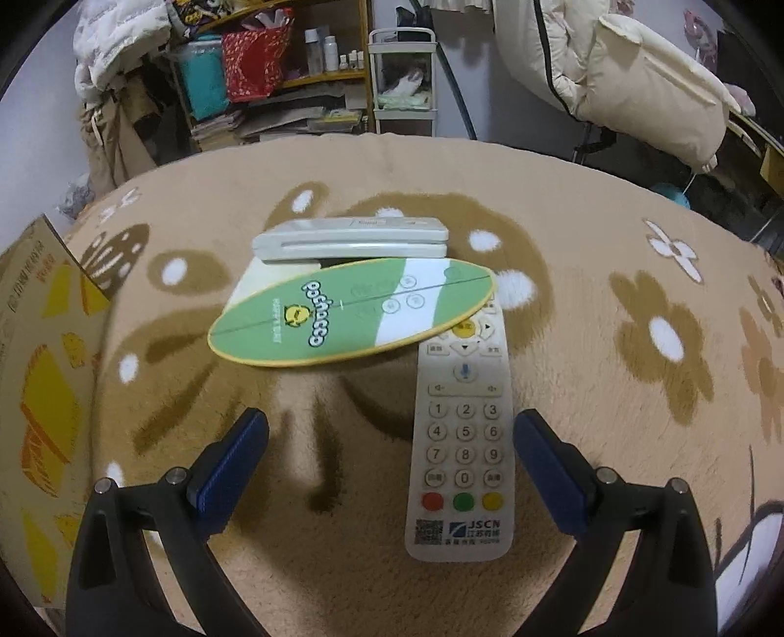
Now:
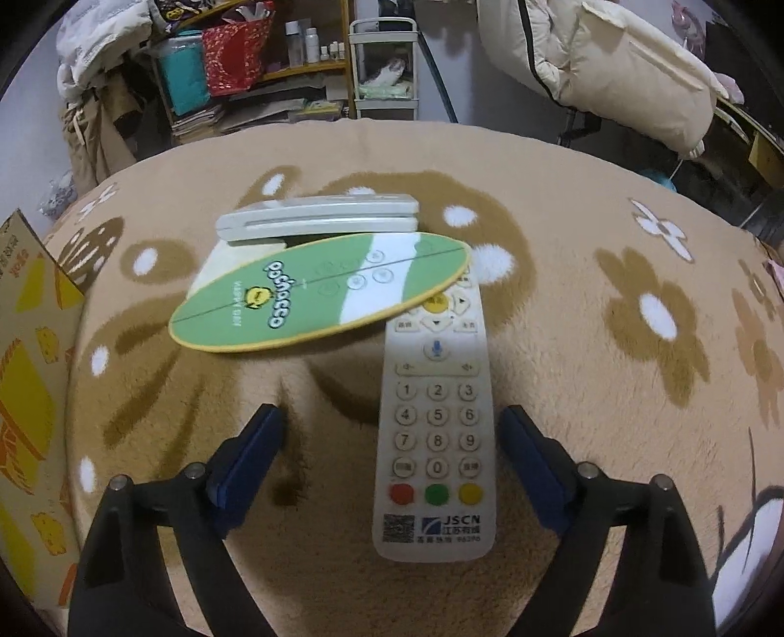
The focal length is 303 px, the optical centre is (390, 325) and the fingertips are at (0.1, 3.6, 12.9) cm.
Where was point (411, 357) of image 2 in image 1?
[442, 378]
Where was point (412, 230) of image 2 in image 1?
[441, 256]
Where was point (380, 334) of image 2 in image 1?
[412, 356]
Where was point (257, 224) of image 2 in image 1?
[294, 245]
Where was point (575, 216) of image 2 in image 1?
[591, 240]
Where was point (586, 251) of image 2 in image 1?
[601, 276]
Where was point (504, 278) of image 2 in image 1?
[525, 303]
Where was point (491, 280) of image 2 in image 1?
[513, 306]
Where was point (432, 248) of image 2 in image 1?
[461, 275]
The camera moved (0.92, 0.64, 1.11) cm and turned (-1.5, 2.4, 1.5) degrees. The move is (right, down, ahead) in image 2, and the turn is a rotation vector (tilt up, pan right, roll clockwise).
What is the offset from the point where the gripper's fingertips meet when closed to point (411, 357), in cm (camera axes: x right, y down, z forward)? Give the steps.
Same point in image 1: (442, 378)
Lens distortion: too large to triangulate
Estimated depth ≈ 11.9 cm
Right of the camera = (x - centre x) × depth / focal length = (411 - 390) × 11.9 / 303 = 0.8 cm
Down from the camera = (y - centre y) × depth / focal length = (357 - 325) × 11.9 / 303 = 1.3 cm
Offset = (right, down, depth) - fingertips = (0.8, 1.3, 11.9) - (0.1, 3.6, 12.9) = (0.7, -2.3, -1.0) cm
Between the fingers? no
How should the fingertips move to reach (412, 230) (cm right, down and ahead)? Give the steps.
Same point in image 1: (441, 256)
Lens distortion: too large to triangulate
Estimated depth ≈ 14.8 cm
Right of the camera ≈ 1.1 cm
Down from the camera ≈ -4.8 cm
Offset = (right, down, depth) - fingertips = (1.1, -4.8, 14.8) - (0.1, 3.6, 12.9) = (1.0, -8.4, 1.9) cm
Between the fingers? no
